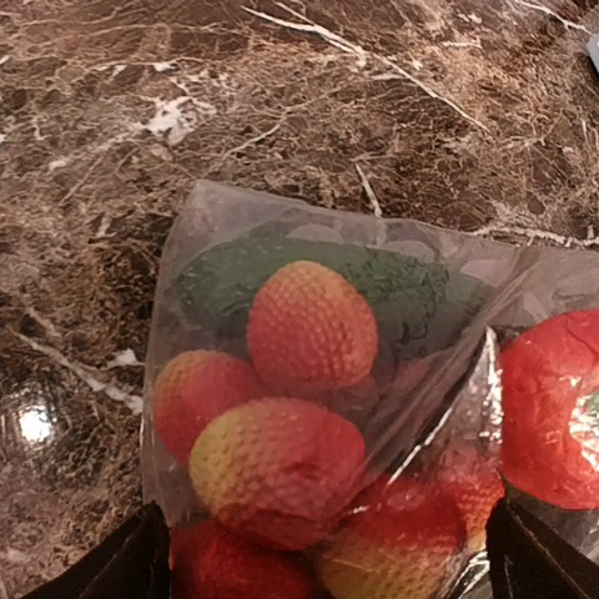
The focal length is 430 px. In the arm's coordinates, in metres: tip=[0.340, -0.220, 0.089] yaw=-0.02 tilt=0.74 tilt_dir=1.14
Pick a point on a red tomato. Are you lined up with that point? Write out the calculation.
Red tomato: at (593, 406)
Spot straight below the gripper: (264, 480)
Offset right in the image ≈ 0.066 m
Offset up in the image ≈ 0.025 m
Image right, in the arm's axes = (cos(yaw), sin(yaw)) = (cos(-0.02), sin(-0.02)) = (1.000, -0.020)
Image up, in the arm's axes = (-sin(yaw), cos(yaw)) = (0.020, 1.000)
Move = offset right × image right + offset up × image up = 0.066 × (1.000, -0.020) + 0.025 × (0.020, 1.000) = (0.067, 0.024) m
Goal = tip + move = (0.340, -0.220) + (0.067, 0.024) = (0.407, -0.196) m
Length of the move = √(0.067² + 0.024²) = 0.071 m
Lined up (within 0.02 m)? 0.071 ≥ 0.02, so no
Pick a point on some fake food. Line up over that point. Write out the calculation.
Fake food: at (306, 331)
Spot straight below the gripper: (264, 480)
Offset right in the image ≈ -0.002 m
Offset up in the image ≈ 0.050 m
Image right, in the arm's axes = (cos(yaw), sin(yaw)) = (cos(-0.02), sin(-0.02)) = (1.000, -0.020)
Image up, in the arm's axes = (-sin(yaw), cos(yaw)) = (0.020, 1.000)
Move = offset right × image right + offset up × image up = -0.002 × (1.000, -0.020) + 0.050 × (0.020, 1.000) = (-0.001, 0.050) m
Goal = tip + move = (0.340, -0.220) + (-0.001, 0.050) = (0.339, -0.170) m
Length of the move = √((-0.001)² + 0.050²) = 0.050 m
Lined up before the move (within 0.02 m)? 0.050 ≥ 0.02, so no
